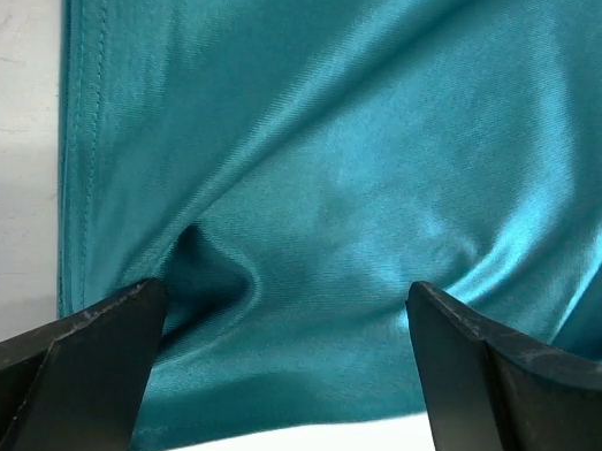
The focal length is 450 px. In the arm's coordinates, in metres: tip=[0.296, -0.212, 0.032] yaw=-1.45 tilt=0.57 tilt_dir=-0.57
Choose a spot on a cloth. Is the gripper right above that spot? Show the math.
Cloth: at (376, 166)
Spot straight below the gripper: (268, 270)
Error right in the picture ≈ 0.041 m
Error up in the picture ≈ 0.033 m
Picture right, in the arm's axes = (cos(yaw), sin(yaw)) = (cos(-1.45), sin(-1.45)) = (0.121, -0.993)
Picture up, in the arm's axes = (-sin(yaw), cos(yaw)) = (0.993, 0.121)
Move = error right × picture right + error up × picture up = 0.041 × (0.121, -0.993) + 0.033 × (0.993, 0.121) = (0.038, -0.037) m
New position = tip + move = (0.296, -0.212) + (0.038, -0.037) = (0.334, -0.249) m
Distance to move = √(0.038² + (-0.037)²) = 0.053 m
Lined up (within 0.02 m)? 0.053 ≥ 0.02, so no
